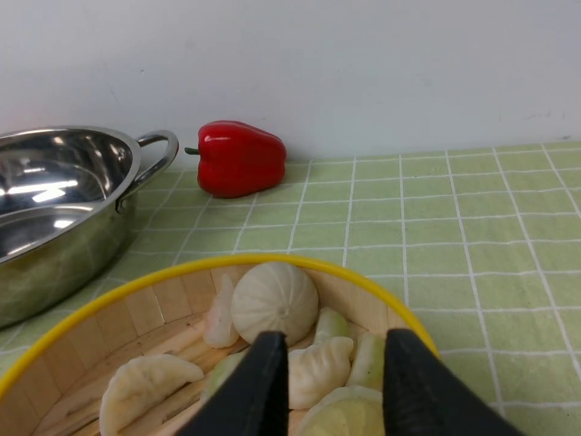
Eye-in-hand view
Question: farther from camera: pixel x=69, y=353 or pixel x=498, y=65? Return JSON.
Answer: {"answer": "pixel x=498, y=65"}

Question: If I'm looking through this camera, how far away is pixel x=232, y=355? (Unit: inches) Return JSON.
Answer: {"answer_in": 12.9}

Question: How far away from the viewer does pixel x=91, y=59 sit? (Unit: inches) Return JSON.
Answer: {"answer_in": 22.5}

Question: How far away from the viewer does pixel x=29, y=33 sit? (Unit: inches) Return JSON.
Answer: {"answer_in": 22.2}

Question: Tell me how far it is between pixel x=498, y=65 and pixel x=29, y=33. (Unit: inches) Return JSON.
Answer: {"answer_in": 18.1}

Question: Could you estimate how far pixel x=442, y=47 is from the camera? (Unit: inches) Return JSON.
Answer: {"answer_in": 20.4}

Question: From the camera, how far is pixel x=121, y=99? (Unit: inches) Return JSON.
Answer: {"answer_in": 23.4}

